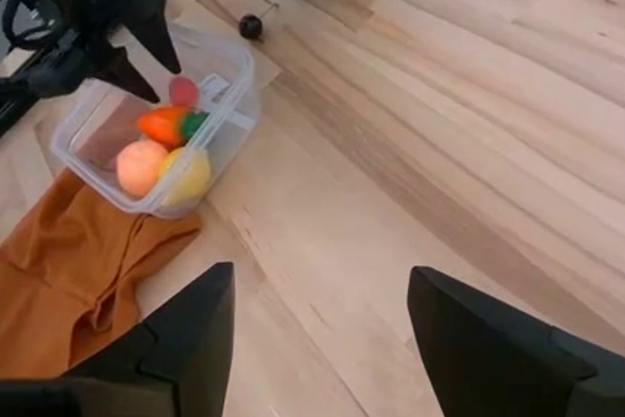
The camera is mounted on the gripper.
Q: Is the yellow lemon at 191,185 positioned less than 20 centimetres from the arm's fingertips? True or false?
A: False
Q: Q: how far are the fingertips from the orange ball at 139,159, in centimeters? Number only.
A: 34.9
